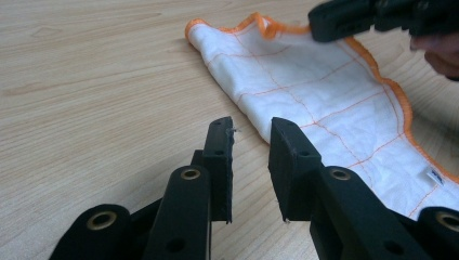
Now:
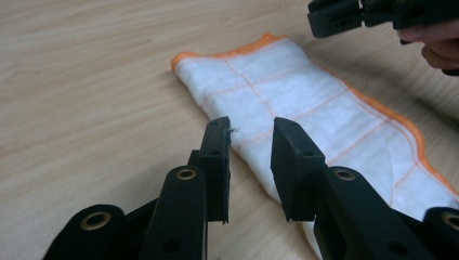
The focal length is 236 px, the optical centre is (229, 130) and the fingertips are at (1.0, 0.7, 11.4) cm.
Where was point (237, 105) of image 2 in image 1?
[243, 67]
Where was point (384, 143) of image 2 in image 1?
[373, 112]
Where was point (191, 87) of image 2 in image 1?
[201, 49]
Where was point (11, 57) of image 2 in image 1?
[37, 17]
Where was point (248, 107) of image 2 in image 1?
[252, 71]
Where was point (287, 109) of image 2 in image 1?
[287, 78]
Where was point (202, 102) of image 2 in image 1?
[212, 63]
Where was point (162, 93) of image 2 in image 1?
[173, 55]
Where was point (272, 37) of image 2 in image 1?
[271, 19]
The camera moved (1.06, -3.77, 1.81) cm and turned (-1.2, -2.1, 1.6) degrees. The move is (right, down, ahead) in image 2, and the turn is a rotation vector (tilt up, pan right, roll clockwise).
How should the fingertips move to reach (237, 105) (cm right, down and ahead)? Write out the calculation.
Match in image 1: (243, 67)
Lens distortion: small
Corrected for the turn = (243, 67) rotated by (1.2, 2.1, -1.6) degrees = (250, 61)
Shift in y = 61 - 105 = -44 px
Pixels from centre = 61 - 130 = -69 px
Depth = (focal length * move down - pixels from centre * move ahead) / shift = (236 * (-3.77) - (-69) * 1.81) / (-44) = (-889.72 - (-124.89)) / (-44) = -764.83 / (-44) = 17.4 cm
Right of the camera = (x - centre x) * depth / focal length = (237 - 229) * 17.4 / 236 = 0.6 cm
Down from the camera = (y - centre y) * depth / focal length = (105 - 130) * 17.4 / 236 = -1.8 cm
From the fingertips = (right, down, depth) - fingertips = (0.6, -1.8, 17.4) - (1.0, 0.7, 11.4) = (-0.4, -2.5, 6.0) cm
If I closed now, would that point be between the fingertips? no
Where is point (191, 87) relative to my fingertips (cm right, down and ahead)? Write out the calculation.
Match in image 1: (201, 49)
Lens distortion: small
Corrected for the turn = (201, 49) rotated by (1.2, 2.1, -1.6) degrees = (207, 44)
Shift in y = 44 - 87 = -43 px
Pixels from centre = 44 - 130 = -86 px
Depth = (focal length * move down - pixels from centre * move ahead) / shift = (236 * (-3.77) - (-86) * 1.81) / (-43) = (-889.72 - (-155.66)) / (-43) = -734.06 / (-43) = 17.1 cm
Right of the camera = (x - centre x) * depth / focal length = (191 - 229) * 17.1 / 236 = -2.8 cm
Down from the camera = (y - centre y) * depth / focal length = (87 - 130) * 17.1 / 236 = -3.1 cm
From the fingertips = (right, down, depth) - fingertips = (-2.8, -3.1, 17.1) - (1.0, 0.7, 11.4) = (-3.8, -3.8, 5.7) cm
If I closed now, would that point be between the fingertips? no
